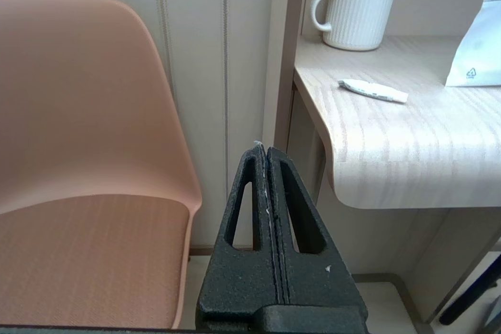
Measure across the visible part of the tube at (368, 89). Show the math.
Real size ≈ 7.5 cm
Opposite edges: (337, 81), (407, 99)
Size in pixels = √((407 - 337)² + (99 - 81)²) = 72 px
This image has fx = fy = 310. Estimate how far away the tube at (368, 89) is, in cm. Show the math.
Distance = focal length · real size / size in pixels = 310 · 7.5 / 72 = 32.3 cm
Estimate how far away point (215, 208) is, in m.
0.90
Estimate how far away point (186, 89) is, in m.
0.66
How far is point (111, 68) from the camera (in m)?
0.56
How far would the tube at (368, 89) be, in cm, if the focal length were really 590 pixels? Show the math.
Distance = focal length · real size / size in pixels = 590 · 7.5 / 72 = 61.5 cm
